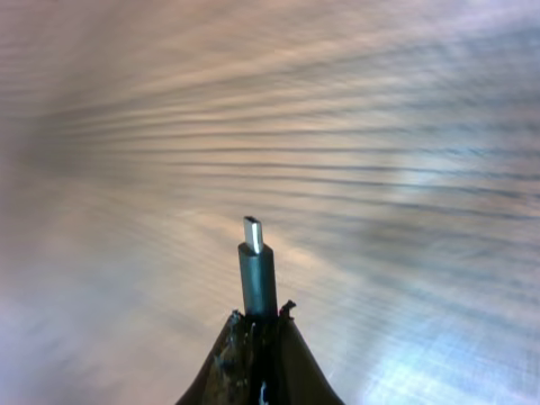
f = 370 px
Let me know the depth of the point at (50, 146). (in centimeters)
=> 29 cm
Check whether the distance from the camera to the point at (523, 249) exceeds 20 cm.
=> no
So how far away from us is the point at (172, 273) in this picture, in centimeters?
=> 23 cm
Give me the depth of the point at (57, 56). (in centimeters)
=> 26 cm
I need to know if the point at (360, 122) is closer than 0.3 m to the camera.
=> yes
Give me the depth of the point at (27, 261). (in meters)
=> 0.35 m
